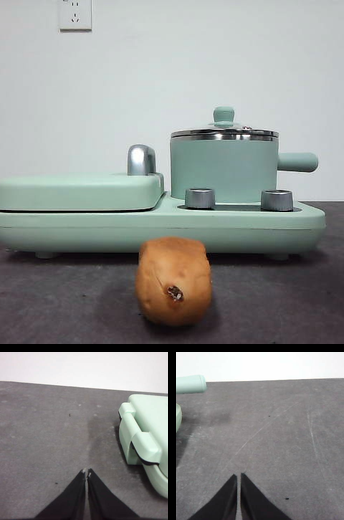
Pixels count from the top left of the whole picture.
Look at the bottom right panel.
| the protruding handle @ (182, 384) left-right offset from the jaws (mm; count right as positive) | -96 |
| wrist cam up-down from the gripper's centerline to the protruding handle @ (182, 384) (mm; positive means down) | -42 |
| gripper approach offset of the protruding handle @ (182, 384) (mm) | 223 |
